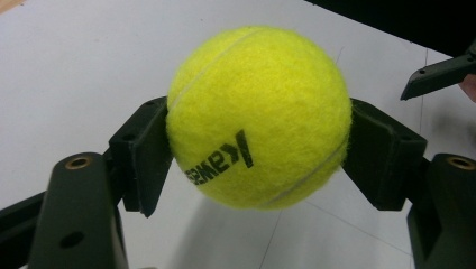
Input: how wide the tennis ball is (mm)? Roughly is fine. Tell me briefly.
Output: Just about 66 millimeters.
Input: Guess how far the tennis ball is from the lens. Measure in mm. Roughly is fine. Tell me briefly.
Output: Maybe 73 millimeters.
